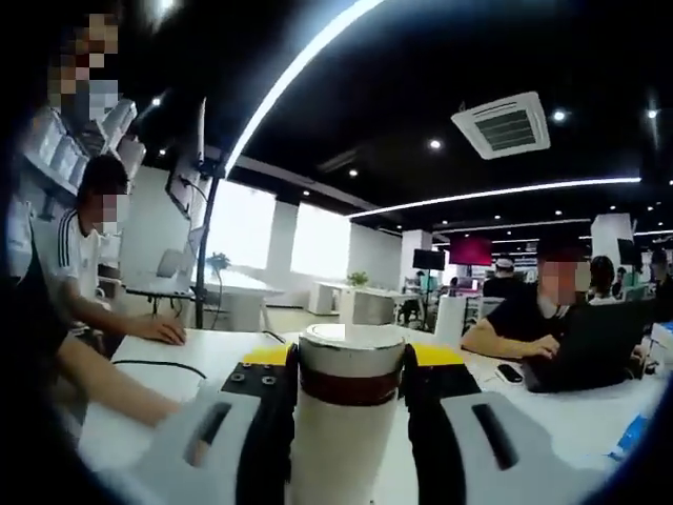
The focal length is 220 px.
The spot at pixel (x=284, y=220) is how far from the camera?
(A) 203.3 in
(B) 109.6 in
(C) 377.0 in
A
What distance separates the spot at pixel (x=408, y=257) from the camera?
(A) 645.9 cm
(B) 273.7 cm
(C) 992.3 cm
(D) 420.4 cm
A
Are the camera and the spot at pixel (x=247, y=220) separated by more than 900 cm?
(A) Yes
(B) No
B
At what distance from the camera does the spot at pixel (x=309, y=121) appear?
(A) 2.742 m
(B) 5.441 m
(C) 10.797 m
A
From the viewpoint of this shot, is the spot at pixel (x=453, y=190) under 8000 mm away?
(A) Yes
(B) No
A
